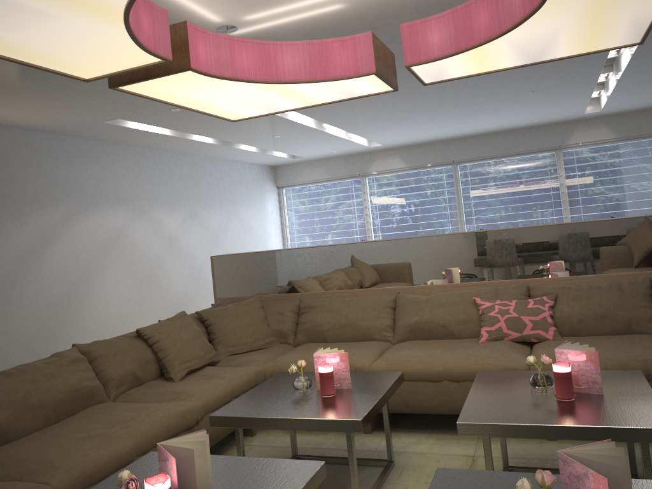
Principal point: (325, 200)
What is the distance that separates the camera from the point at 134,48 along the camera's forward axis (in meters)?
2.22

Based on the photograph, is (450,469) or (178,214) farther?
(178,214)

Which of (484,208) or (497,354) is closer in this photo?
(497,354)

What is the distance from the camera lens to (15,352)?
18.1 feet

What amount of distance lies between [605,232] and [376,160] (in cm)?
733

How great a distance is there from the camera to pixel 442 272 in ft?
12.1

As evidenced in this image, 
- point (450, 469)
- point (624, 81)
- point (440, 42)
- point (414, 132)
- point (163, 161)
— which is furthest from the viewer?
point (414, 132)

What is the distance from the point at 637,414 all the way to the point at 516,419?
0.38 metres

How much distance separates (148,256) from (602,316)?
233 inches

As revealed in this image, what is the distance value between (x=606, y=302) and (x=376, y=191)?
776 centimetres

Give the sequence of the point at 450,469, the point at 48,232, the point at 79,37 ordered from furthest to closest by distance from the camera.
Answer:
the point at 48,232 > the point at 79,37 > the point at 450,469

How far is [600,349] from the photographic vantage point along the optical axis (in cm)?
275

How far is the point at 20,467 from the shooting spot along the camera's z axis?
1993mm

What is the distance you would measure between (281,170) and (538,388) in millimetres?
9370

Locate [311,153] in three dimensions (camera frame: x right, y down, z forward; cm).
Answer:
(-26, -83, 996)

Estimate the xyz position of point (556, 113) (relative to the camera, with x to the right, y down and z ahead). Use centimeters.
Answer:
(344, -130, 839)

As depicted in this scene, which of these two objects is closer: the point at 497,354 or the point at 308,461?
the point at 308,461

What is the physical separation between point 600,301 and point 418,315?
3.29 feet

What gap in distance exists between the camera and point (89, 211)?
6.64 metres

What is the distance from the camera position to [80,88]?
15.4 feet

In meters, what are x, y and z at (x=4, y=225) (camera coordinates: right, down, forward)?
(-3.19, 0.25, 5.58)

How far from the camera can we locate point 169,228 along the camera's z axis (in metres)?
8.01

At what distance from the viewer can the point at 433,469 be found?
2.52 metres
